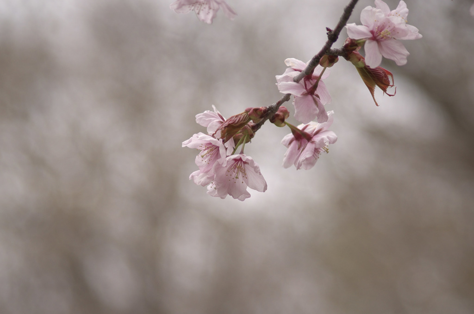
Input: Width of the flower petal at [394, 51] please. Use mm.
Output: 14 millimetres
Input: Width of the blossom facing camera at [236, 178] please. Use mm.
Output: 29 millimetres
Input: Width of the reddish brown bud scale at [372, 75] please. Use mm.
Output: 12 millimetres
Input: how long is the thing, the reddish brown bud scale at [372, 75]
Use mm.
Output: 30 millimetres
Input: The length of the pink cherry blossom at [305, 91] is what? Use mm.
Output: 37 millimetres
